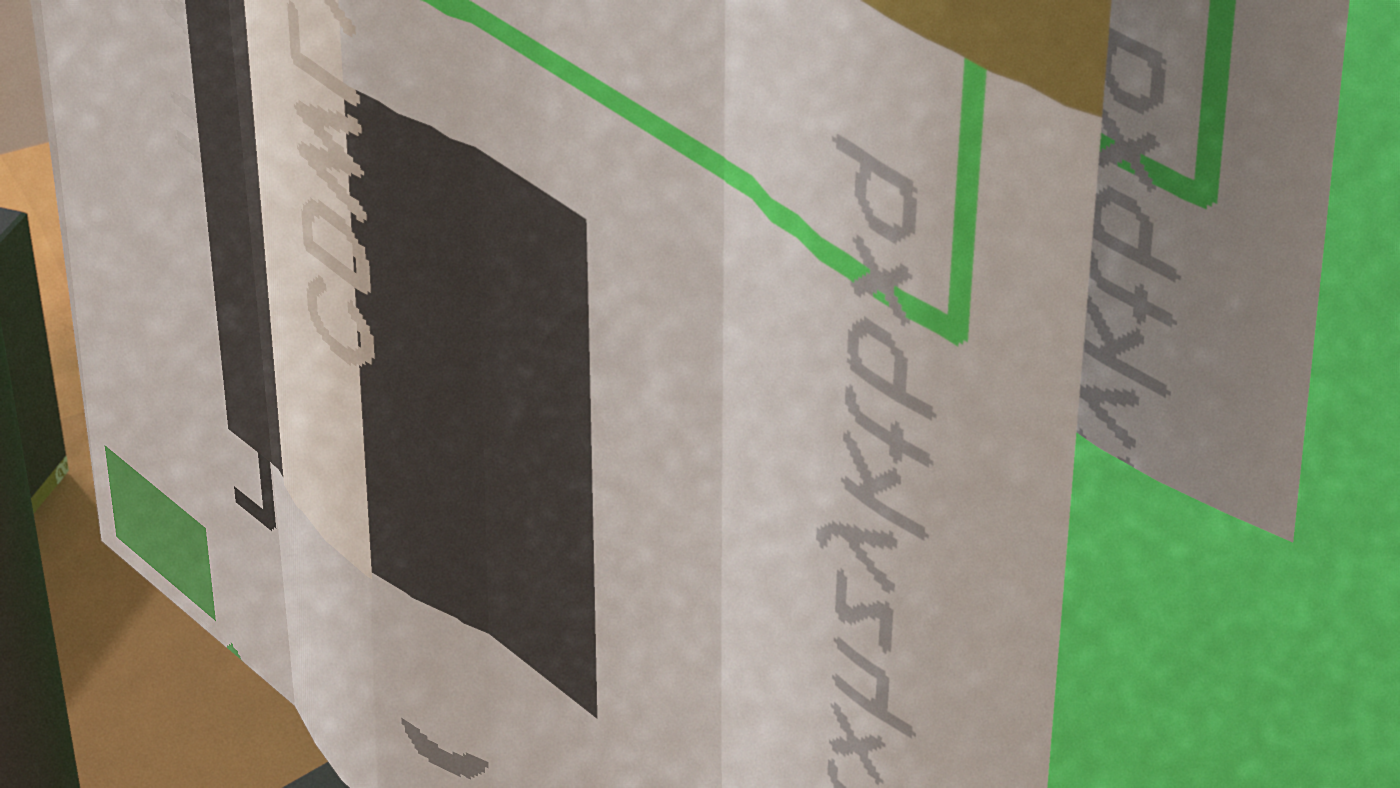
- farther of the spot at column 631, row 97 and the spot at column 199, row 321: The spot at column 199, row 321.
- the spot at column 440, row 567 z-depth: 40.6cm.
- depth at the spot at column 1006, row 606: 32.0cm.
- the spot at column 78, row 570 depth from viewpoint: 77.0cm.
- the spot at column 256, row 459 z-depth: 43.7cm.
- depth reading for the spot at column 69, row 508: 78.8cm.
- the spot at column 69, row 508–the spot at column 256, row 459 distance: 36.3cm.
